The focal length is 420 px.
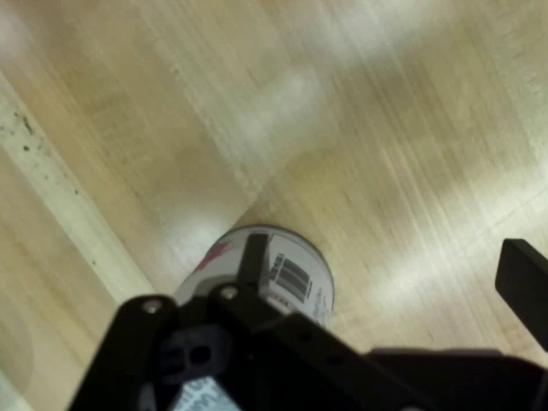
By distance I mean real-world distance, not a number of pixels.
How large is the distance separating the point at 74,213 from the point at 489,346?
0.776 ft

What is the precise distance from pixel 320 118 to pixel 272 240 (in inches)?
2.48

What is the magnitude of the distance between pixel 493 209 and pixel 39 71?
23.6 cm

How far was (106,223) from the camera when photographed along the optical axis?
0.789 feet

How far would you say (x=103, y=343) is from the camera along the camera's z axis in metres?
0.10

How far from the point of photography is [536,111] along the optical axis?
178 mm

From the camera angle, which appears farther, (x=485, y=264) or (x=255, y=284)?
(x=485, y=264)

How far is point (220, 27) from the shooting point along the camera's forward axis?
198 mm

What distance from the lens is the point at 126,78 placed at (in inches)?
8.46

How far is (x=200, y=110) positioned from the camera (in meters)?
0.21

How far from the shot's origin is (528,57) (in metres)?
0.17

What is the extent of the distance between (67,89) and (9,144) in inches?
1.92

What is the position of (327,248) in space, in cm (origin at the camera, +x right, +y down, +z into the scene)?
(2.8, 2.3, 21.7)

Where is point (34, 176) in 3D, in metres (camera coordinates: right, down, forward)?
(-0.130, -0.016, 0.242)

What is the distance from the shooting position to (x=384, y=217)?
206 millimetres

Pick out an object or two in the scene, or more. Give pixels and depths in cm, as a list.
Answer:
- barcode [291,277]: 17.8 cm

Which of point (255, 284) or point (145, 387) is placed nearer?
point (145, 387)

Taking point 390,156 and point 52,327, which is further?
point 52,327
